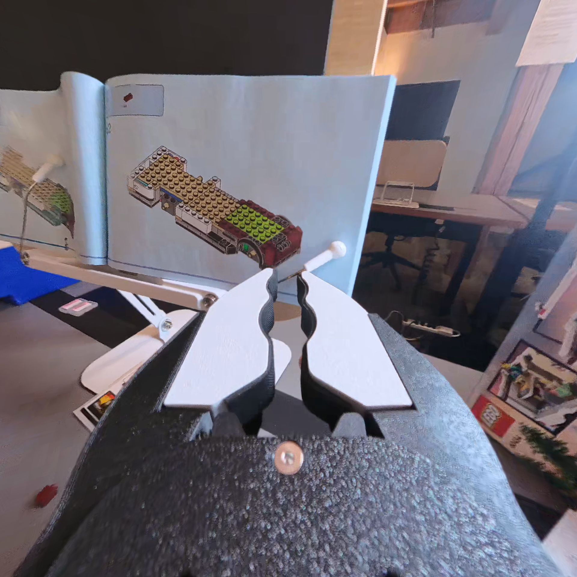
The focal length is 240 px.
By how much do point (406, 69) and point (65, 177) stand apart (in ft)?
22.322

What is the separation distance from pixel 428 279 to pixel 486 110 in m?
3.297

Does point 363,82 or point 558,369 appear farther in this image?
point 558,369

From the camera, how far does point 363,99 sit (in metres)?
0.125

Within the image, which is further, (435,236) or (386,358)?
(435,236)

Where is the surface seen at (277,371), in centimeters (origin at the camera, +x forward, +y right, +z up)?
(30.5, -1.4, -10.4)

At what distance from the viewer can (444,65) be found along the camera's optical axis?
4.491 meters

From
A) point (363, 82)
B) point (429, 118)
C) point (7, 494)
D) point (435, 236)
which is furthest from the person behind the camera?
point (435, 236)

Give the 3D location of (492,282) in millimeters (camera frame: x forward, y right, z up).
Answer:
(1458, 1230, 33)

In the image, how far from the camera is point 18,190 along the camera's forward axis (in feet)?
0.703

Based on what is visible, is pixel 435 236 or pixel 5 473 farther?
pixel 435 236

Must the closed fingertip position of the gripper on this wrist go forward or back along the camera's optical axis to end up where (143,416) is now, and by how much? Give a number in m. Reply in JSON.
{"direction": "back", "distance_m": 0.083}

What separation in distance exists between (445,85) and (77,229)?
1.344 meters

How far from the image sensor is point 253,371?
72 millimetres

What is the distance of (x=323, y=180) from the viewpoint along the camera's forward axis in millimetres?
138

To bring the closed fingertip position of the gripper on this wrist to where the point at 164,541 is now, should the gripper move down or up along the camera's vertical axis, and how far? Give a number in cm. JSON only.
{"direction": "down", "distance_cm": 4.9}

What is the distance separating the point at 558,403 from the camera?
0.629 feet

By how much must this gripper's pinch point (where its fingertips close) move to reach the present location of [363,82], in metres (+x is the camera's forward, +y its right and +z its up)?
(-0.020, 0.039, 0.097)

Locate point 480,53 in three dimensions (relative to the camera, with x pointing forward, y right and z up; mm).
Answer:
(3799, 3016, 3686)

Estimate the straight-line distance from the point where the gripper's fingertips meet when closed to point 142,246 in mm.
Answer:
111

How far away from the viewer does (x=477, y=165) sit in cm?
353.9

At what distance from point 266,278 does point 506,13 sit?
6.326 meters

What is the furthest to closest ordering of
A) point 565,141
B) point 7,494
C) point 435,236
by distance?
point 565,141 > point 435,236 > point 7,494

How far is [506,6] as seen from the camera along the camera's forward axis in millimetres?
3589

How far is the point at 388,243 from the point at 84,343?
2.049 m

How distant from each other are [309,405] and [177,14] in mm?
228

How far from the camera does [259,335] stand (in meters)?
0.084
